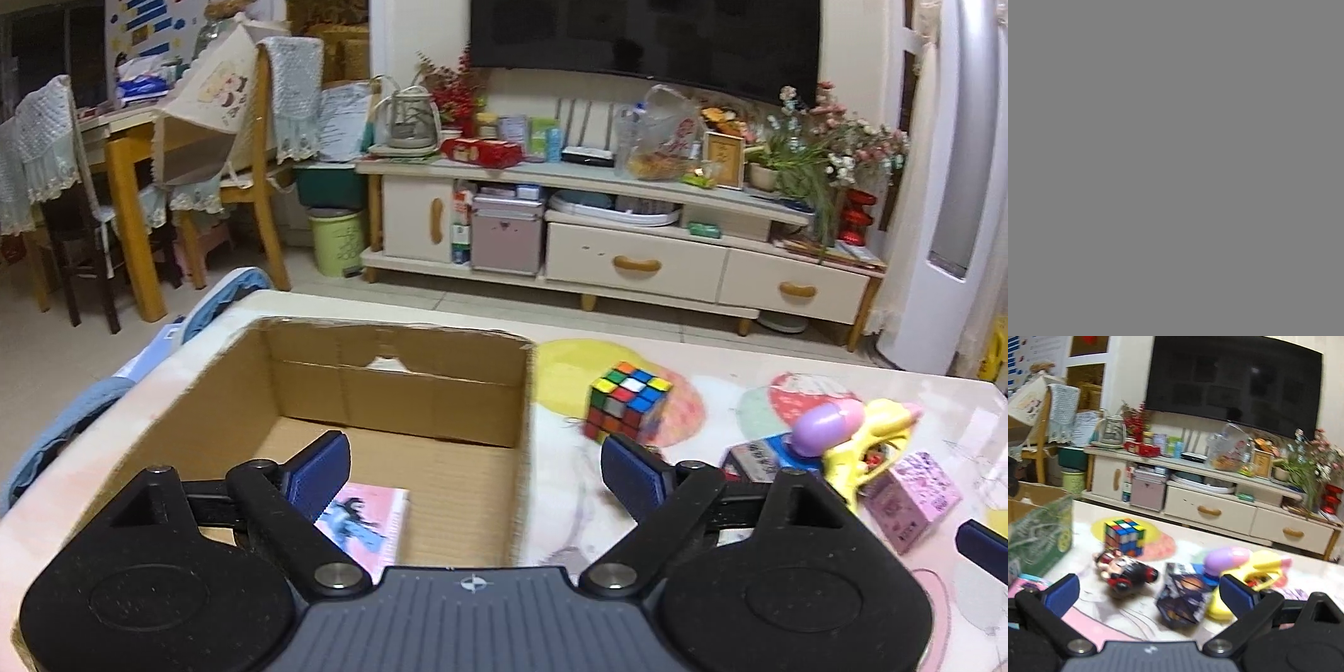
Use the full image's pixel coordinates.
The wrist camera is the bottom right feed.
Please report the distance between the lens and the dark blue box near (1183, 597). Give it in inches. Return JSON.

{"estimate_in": 9.0}

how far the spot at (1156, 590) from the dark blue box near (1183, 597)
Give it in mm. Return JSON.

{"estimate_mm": 86}

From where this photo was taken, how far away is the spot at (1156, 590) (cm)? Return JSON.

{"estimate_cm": 30.5}

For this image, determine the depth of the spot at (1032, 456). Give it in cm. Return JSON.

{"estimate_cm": 134.1}

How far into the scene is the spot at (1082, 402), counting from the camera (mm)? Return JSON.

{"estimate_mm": 1612}

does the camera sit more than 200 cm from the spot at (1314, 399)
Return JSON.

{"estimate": false}

